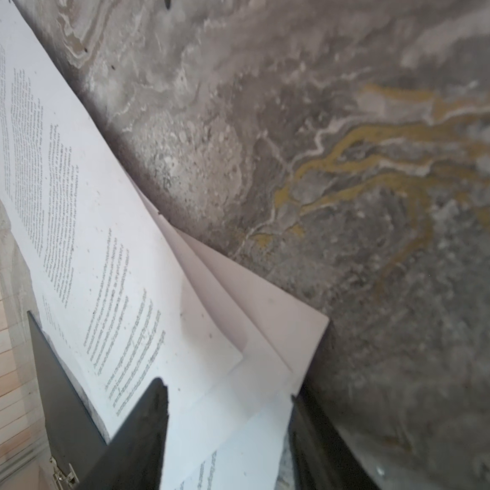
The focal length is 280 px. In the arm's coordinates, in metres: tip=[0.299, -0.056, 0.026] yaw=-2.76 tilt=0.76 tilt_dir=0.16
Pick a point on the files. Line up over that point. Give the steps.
Files: pixel (104, 269)
Going straight down, the gripper lands at: (247, 371)
Offset right in the picture ≈ -0.103 m
Offset up in the picture ≈ 0.007 m
Picture right, in the arm's axes = (cos(yaw), sin(yaw)) = (cos(-2.76), sin(-2.76)) = (-0.928, -0.372)
Picture up, in the arm's axes = (-sin(yaw), cos(yaw)) = (0.372, -0.928)
Move = offset right · picture right + offset up · picture up = -0.103 · (-0.928, -0.372) + 0.007 · (0.372, -0.928) = (0.098, 0.032) m
Goal = tip + move = (0.299, -0.056) + (0.098, 0.032) = (0.397, -0.024) m
Length of the move = √(0.098² + 0.032²) = 0.103 m
Already lined up (within 0.02 m)? 0.103 ≥ 0.02, so no
